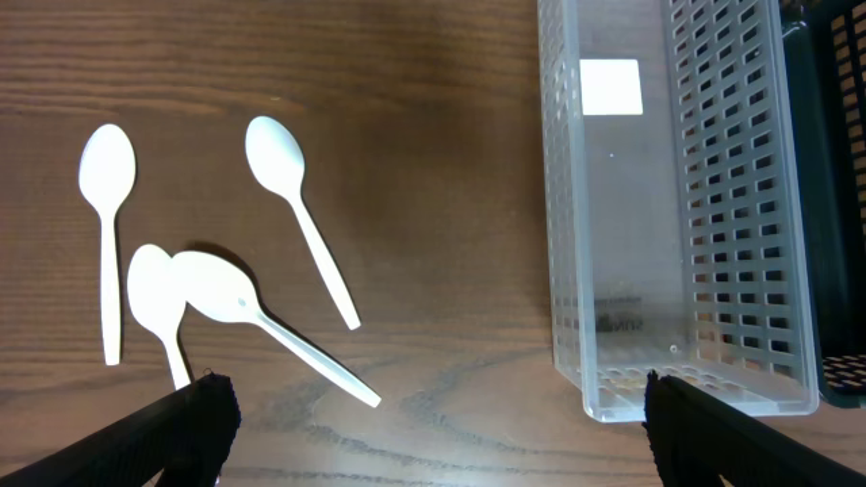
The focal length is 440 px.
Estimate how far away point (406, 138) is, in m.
0.325
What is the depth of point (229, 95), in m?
0.319
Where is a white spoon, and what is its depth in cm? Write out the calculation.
Location: (106, 171)
Edges: (106, 125), (106, 363)
Size in pixels = 363 - 125 = 238 px
Real size ≈ 16.7 cm
Depth = focal length · real size / size in pixels = 440 · 16.7 / 238 = 30.9 cm
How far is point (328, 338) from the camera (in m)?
0.306
